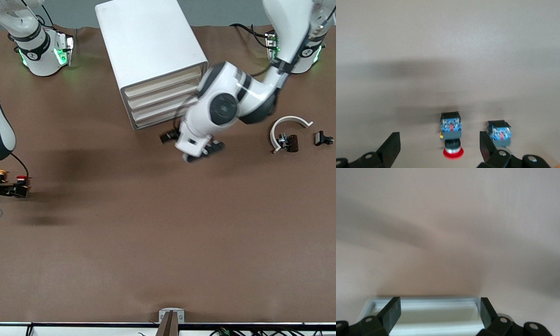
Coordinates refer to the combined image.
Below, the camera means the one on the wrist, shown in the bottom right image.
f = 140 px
| point (427, 194)/point (389, 251) closer to camera | point (427, 194) |
| point (510, 209)/point (487, 272) closer to camera | point (510, 209) |
| point (350, 290)/point (338, 219) closer to camera | point (338, 219) |
| range to point (394, 262) (meters) | 0.290 |
| true distance point (389, 251) to point (350, 290) (meters) | 0.146 |
